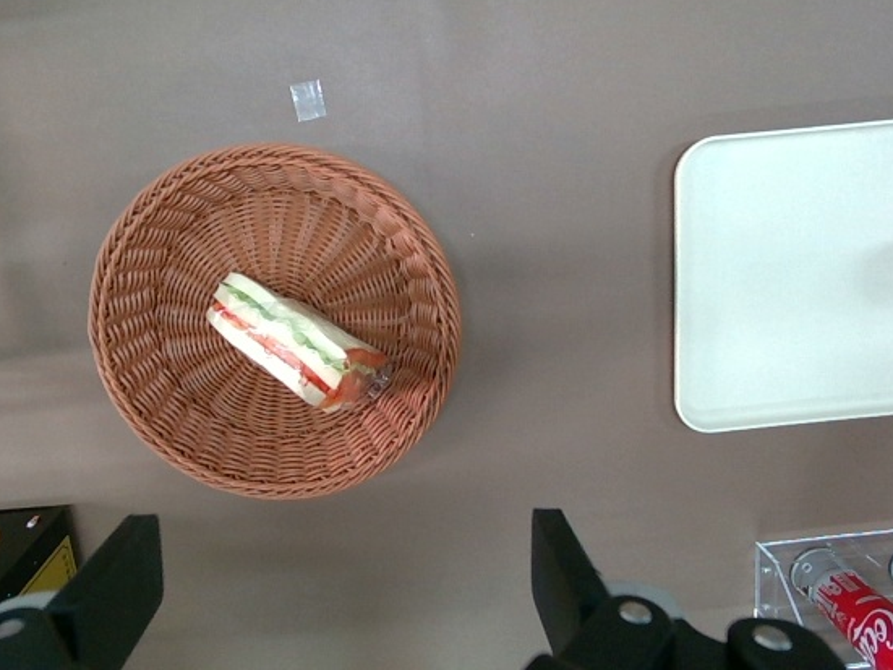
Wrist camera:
Of the basket at (x=159, y=380) and the sandwich at (x=295, y=341), the camera is farther from the basket.
The width across the basket at (x=159, y=380) works out to 30 centimeters.
